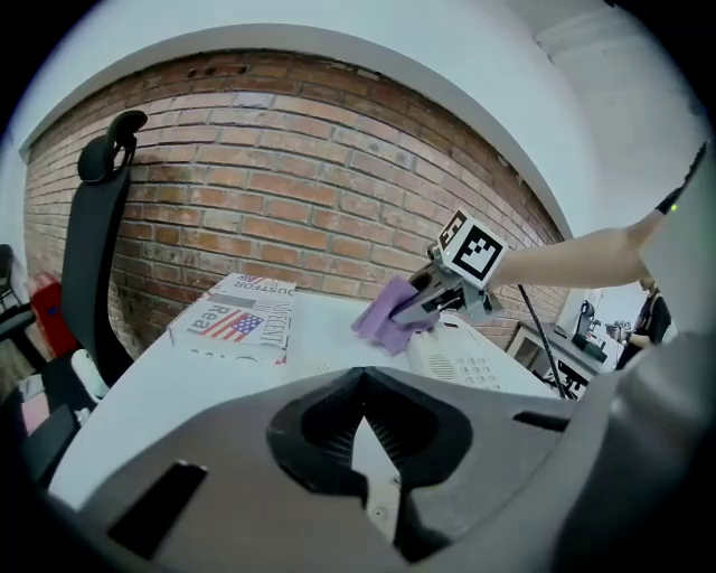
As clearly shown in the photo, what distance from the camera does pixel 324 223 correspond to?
0.435 metres

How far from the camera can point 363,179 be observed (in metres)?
0.419

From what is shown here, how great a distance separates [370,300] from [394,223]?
25.1cm

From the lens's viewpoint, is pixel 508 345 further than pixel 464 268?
Yes

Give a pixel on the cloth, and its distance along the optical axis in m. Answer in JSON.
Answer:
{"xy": [386, 317], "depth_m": 0.266}

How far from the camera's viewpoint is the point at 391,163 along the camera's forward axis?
42.0 centimetres

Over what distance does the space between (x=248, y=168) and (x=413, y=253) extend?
1.752 ft

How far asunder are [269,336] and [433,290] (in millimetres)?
238

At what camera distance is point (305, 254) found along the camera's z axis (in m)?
0.449

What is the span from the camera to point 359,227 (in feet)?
1.512

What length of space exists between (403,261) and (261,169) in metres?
0.484

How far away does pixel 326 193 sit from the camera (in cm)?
41.0

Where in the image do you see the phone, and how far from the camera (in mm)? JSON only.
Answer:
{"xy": [469, 365], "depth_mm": 241}

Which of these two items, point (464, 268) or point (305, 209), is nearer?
point (464, 268)

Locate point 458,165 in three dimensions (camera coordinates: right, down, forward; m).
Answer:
(0.338, -0.414, 0.461)

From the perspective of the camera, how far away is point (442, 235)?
22.9 cm

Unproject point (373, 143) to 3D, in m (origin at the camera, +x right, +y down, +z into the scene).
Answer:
(0.037, -0.394, 0.390)

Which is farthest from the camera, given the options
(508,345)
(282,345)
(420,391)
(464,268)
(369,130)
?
(508,345)

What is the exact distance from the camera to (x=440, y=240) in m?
0.230
